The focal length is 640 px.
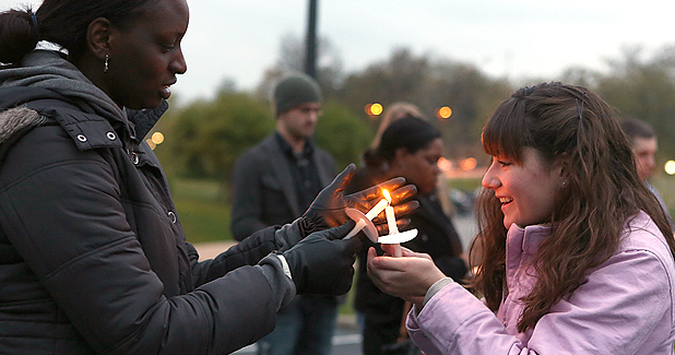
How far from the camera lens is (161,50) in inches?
62.1

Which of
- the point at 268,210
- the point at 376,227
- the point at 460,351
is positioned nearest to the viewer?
the point at 460,351

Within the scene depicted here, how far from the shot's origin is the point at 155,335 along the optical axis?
1.35 meters

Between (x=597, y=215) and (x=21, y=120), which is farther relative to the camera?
(x=597, y=215)

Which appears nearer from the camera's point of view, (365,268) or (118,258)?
(118,258)

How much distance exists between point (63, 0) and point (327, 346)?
10.1 ft

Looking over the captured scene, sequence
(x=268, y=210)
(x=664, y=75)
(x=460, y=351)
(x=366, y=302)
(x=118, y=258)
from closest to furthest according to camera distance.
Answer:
(x=118, y=258), (x=460, y=351), (x=366, y=302), (x=268, y=210), (x=664, y=75)

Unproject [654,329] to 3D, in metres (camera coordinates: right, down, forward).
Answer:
(0.80, 0.38, 1.61)

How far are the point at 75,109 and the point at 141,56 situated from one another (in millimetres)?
226

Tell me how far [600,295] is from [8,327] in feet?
4.59

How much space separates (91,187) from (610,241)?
1.28 metres

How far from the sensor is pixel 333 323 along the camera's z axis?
416 centimetres

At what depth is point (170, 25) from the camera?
1.57 metres

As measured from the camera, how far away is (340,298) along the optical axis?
173 inches

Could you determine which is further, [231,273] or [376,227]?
[376,227]

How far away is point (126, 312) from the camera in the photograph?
132 cm

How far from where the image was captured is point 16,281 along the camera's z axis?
4.57 ft

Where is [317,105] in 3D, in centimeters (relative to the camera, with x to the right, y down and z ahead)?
(-15, -52, 458)

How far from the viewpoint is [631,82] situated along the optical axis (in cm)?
1498

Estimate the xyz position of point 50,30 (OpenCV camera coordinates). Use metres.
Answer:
(-0.70, -0.36, 1.55)

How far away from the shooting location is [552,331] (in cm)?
161

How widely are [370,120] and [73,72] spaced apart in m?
13.1

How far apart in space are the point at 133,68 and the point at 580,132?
120 cm
